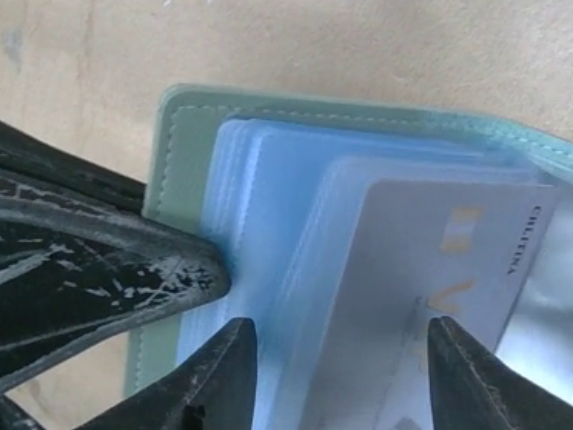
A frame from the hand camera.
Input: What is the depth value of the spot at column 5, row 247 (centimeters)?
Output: approx. 13.0 cm
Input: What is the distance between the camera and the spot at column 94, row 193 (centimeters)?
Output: approx. 13.7 cm
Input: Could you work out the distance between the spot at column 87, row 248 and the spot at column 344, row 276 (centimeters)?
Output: approx. 5.0 cm
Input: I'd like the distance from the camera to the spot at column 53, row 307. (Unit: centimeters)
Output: approx. 14.0 cm
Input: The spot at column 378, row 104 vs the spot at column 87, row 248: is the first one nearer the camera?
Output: no
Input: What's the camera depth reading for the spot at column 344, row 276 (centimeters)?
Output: approx. 12.6 cm
